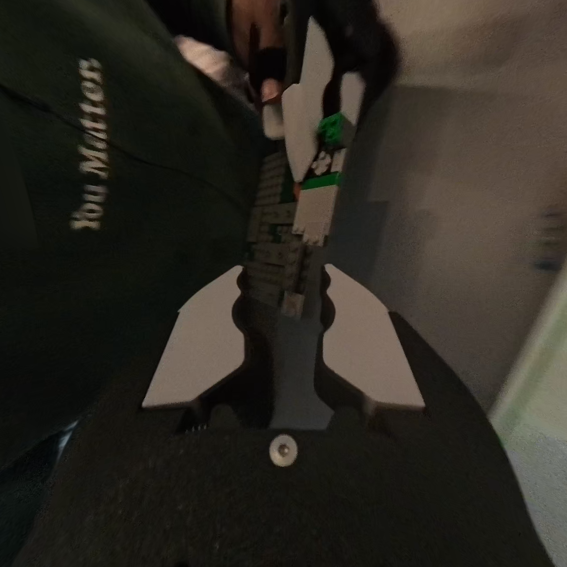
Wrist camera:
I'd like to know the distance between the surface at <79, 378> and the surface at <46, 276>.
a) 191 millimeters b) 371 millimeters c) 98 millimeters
c
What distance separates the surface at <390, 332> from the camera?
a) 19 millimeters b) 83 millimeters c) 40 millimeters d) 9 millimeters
b
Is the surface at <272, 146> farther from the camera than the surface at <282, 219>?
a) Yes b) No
a
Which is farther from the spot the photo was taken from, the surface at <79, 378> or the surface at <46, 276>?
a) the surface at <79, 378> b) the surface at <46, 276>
a
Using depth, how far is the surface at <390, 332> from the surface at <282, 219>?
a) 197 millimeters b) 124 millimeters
b
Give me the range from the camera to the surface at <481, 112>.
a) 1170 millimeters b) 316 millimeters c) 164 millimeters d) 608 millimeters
c
